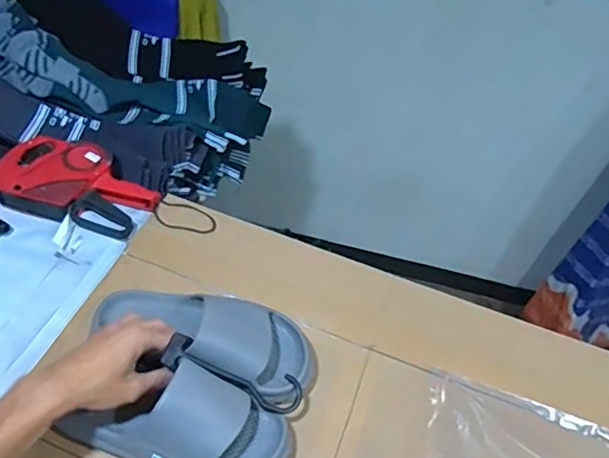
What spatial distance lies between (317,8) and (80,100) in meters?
0.86

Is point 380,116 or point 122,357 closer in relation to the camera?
point 122,357

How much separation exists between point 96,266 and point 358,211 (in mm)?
1310

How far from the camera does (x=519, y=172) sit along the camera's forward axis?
5.755 feet

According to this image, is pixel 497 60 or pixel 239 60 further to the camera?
pixel 497 60

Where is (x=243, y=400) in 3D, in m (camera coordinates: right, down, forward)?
(-0.063, 0.177, 0.557)

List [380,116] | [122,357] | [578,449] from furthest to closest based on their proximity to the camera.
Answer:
[380,116] > [578,449] > [122,357]

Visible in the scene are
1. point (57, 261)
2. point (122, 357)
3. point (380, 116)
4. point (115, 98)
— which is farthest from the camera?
point (380, 116)

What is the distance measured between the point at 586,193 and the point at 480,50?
0.55 metres

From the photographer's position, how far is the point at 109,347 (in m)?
0.53

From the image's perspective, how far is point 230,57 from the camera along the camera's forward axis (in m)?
1.05

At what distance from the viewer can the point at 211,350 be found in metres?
0.58

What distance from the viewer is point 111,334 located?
54.7 cm

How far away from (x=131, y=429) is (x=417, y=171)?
1.48 meters

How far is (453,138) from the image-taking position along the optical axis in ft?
5.87

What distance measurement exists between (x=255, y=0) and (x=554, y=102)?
0.91 metres

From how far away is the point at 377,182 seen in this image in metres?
1.91

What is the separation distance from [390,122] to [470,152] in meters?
0.27

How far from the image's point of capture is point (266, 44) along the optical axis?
1.70 meters

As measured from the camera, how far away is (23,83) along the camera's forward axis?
3.147 feet

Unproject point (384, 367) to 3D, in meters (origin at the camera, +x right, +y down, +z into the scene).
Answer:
(0.098, 0.170, 0.673)

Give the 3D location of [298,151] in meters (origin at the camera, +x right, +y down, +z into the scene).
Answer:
(-0.023, -0.262, 1.888)

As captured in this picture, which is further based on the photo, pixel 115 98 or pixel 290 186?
pixel 290 186
